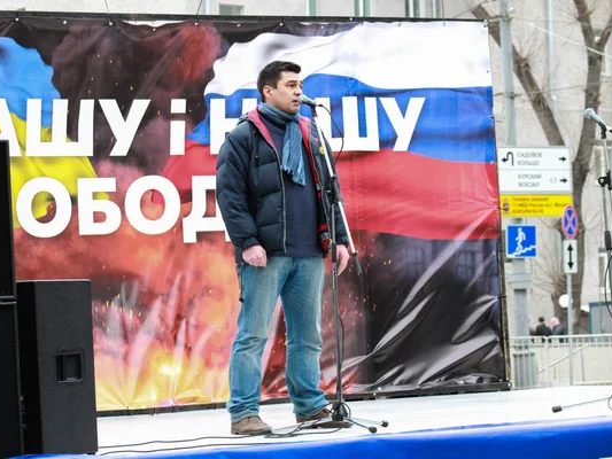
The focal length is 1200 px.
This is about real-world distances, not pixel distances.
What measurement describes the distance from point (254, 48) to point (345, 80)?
68 cm

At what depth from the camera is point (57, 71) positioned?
813 cm

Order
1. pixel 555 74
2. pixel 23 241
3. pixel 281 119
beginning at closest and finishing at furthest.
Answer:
pixel 281 119
pixel 23 241
pixel 555 74

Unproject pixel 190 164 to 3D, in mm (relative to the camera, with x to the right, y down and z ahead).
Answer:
(-793, -443, 8222)

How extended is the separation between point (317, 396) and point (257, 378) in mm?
355

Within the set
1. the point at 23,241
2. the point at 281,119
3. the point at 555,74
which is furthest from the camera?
the point at 555,74

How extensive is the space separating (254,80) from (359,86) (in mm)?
751

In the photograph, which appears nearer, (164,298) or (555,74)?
(164,298)

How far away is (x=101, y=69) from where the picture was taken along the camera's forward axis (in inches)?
323

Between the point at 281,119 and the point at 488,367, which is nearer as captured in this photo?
the point at 281,119

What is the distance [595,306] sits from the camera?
25.7 meters

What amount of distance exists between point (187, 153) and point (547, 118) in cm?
2135

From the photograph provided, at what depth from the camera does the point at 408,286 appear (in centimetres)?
847

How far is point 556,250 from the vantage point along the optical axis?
102 ft

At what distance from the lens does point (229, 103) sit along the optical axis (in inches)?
328

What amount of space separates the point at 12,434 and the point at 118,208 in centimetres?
351

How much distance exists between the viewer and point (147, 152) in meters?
8.18

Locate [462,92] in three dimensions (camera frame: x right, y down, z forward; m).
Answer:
(1.13, -0.99, 8.69)

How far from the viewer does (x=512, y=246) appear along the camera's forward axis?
14.1 m

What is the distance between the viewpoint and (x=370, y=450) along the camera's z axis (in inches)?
184

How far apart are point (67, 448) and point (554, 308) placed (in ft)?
89.7

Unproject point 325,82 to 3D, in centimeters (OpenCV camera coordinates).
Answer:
(14, -104, 848)

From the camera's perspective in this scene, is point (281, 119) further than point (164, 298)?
No
